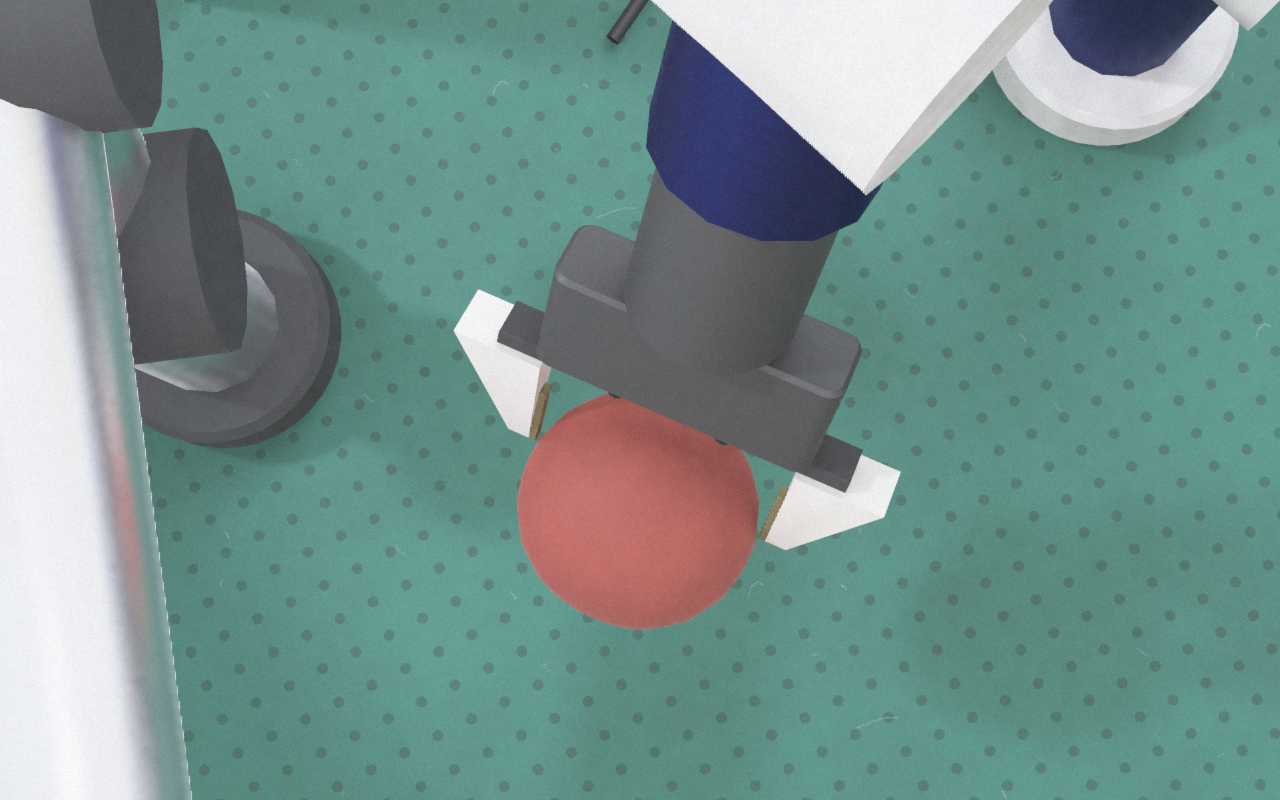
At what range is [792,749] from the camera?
74.3cm

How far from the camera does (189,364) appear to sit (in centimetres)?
66.0

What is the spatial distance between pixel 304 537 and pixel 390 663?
0.214 ft

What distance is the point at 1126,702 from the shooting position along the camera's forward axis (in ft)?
2.439

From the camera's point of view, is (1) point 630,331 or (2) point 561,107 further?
(2) point 561,107

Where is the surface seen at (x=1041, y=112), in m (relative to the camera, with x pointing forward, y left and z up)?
(0.751, -0.170, 0.122)

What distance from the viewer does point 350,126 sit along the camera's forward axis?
2.542 feet

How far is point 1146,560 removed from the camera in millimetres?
750

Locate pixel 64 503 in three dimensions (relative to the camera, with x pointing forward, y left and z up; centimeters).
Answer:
(50.0, 16.3, -2.9)

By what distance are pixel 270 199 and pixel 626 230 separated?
156mm

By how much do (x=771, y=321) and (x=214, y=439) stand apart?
13.57 inches

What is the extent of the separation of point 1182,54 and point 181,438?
0.445 meters

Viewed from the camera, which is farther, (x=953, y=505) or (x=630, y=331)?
(x=953, y=505)

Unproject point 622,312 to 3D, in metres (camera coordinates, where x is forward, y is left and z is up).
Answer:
(0.484, 0.005, 0.024)

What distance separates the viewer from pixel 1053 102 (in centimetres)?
73.8

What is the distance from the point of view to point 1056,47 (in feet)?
2.423

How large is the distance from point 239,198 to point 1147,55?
1.268ft

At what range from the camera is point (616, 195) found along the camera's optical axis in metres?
0.770

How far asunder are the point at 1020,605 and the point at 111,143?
42.0 cm

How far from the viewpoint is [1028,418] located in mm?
757

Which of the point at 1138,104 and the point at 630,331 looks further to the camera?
the point at 1138,104
